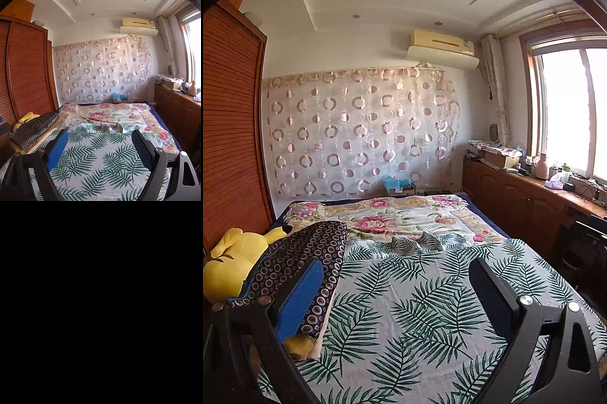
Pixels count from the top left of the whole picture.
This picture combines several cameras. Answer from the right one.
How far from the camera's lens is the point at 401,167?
2.176 metres

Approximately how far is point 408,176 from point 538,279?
194.7cm

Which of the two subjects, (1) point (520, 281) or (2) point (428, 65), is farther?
(2) point (428, 65)

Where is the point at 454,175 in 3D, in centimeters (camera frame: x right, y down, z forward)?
(62.0, -33.6, 235.1)

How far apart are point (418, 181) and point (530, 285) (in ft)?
6.461

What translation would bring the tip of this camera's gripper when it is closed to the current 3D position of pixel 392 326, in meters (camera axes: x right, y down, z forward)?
(-0.013, 0.174, 0.152)

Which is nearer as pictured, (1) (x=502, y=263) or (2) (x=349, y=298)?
(2) (x=349, y=298)

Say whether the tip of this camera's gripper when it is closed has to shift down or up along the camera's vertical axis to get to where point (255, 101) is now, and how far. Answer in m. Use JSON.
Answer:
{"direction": "up", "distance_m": 0.694}

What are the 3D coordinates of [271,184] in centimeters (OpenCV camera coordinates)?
(-156.1, -21.5, 185.1)

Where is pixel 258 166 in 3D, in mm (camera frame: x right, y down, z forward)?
(-931, -240, 951)

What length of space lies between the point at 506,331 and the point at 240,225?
3.666 feet

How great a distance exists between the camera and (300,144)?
5.917ft

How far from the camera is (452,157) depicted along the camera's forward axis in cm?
227.2

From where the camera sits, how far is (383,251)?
85.5 centimetres

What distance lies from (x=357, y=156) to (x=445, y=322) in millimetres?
1958

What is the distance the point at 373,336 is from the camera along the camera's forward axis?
0.848 ft

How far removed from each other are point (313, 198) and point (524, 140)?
249.1 cm

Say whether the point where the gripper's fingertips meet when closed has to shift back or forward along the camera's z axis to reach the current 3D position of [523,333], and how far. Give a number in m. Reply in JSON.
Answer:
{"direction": "back", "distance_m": 0.081}

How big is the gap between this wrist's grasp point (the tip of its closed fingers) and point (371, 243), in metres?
0.785

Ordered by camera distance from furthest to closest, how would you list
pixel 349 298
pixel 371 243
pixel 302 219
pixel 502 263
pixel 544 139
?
pixel 544 139, pixel 302 219, pixel 371 243, pixel 502 263, pixel 349 298

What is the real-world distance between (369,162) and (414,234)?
1.268 metres

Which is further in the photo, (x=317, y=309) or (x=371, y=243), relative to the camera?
(x=371, y=243)

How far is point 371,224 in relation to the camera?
3.820 feet

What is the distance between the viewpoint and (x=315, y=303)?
0.248 m

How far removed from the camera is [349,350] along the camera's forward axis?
0.227m

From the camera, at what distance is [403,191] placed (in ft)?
6.613

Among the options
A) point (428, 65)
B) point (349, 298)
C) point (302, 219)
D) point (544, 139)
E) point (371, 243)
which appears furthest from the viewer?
point (428, 65)
